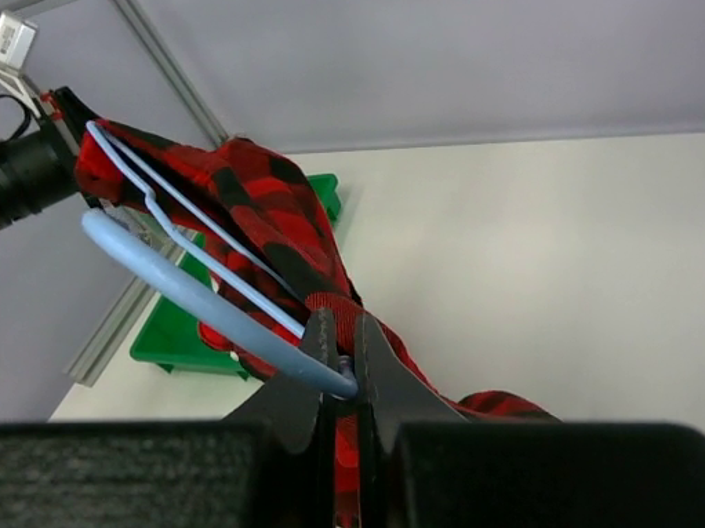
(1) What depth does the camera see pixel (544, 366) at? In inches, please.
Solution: 24.5 inches
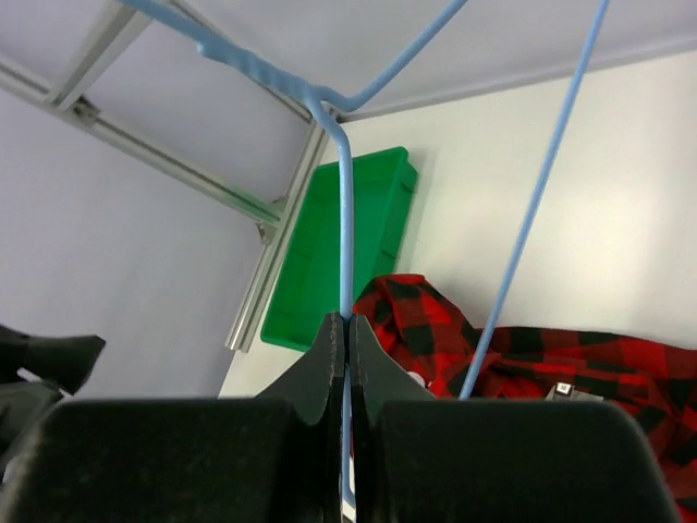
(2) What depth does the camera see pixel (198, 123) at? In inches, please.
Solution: 34.2 inches
